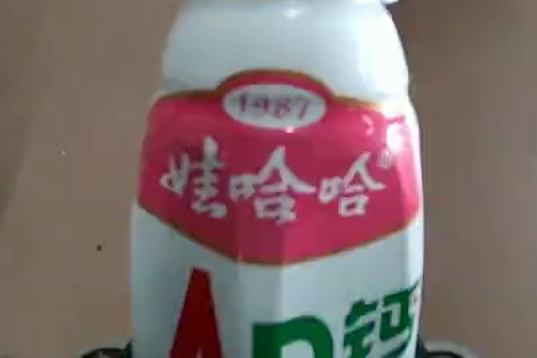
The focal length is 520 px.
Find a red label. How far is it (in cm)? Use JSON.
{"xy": [271, 169], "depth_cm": 7.3}
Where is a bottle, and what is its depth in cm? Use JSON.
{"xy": [277, 212], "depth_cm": 7.4}
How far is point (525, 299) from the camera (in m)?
0.399
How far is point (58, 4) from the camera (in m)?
0.393
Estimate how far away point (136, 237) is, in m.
0.085
